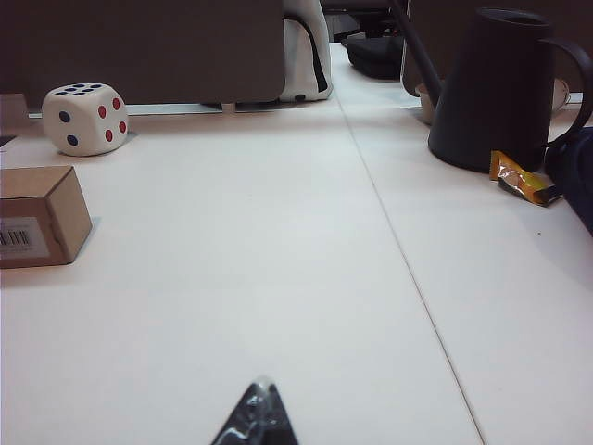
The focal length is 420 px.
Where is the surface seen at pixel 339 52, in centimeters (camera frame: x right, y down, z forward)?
(10.9, -48.7, 122.1)

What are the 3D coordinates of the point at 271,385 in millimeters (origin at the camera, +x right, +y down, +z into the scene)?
(-19, 102, 262)

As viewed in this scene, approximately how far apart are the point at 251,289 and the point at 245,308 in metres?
0.02

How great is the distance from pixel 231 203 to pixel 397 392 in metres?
0.28

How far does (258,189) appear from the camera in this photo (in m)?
0.49

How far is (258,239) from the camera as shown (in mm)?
400

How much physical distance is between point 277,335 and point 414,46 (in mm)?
490

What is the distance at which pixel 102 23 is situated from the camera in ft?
2.13

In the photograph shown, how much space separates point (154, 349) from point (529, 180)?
41.9 cm

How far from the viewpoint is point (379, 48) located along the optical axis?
37.31 inches

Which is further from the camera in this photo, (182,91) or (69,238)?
(182,91)

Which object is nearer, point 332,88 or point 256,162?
point 256,162

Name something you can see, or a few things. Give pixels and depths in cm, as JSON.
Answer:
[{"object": "white die", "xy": [86, 117], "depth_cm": 55.0}, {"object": "black kettle", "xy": [496, 88], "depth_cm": 48.1}, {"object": "snack wrapper", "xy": [521, 179], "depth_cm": 47.0}]

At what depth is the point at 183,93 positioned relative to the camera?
716mm

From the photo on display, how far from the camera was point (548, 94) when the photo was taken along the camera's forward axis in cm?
48.9

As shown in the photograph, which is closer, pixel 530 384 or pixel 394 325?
pixel 530 384

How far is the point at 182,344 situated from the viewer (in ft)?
0.95

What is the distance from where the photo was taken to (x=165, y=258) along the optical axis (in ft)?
1.24
